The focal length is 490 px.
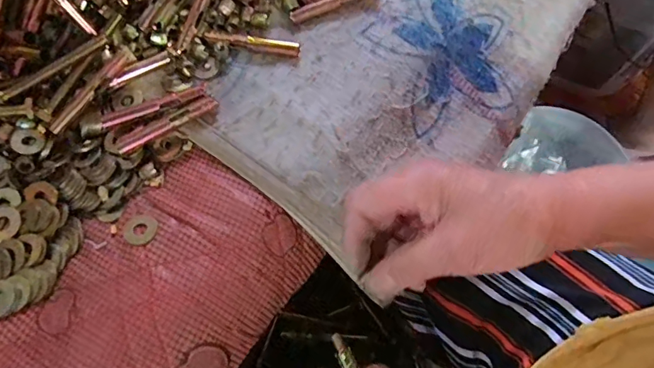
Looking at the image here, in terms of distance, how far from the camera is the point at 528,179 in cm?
25.3

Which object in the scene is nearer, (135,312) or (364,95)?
(135,312)

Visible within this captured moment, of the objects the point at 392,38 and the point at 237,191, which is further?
the point at 392,38

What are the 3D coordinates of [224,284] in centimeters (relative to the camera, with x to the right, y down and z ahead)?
(-5.9, 5.8, 28.2)

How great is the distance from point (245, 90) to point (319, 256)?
0.120 metres

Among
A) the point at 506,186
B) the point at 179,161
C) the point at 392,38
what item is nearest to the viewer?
the point at 506,186

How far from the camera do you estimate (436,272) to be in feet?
0.832

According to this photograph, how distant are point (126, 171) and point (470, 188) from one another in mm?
206

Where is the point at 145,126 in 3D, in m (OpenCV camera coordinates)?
(-0.115, -0.037, 0.308)

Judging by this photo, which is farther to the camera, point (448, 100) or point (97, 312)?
point (448, 100)

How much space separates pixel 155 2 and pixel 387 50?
15.9cm

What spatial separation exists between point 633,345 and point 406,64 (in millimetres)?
222

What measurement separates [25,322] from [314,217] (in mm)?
169

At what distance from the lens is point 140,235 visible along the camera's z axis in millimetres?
284

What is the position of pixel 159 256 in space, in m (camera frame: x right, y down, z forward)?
(-0.096, 0.042, 0.278)

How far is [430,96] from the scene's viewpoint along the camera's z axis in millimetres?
340

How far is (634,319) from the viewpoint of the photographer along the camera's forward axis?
11.92 inches

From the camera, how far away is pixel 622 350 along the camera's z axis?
284mm

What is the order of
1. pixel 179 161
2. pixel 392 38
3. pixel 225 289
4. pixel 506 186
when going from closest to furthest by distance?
1. pixel 506 186
2. pixel 225 289
3. pixel 179 161
4. pixel 392 38

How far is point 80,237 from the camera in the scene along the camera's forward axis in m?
0.288

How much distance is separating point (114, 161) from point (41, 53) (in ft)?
0.279

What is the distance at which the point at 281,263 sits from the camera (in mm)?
300

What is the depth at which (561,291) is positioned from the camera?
1.114ft
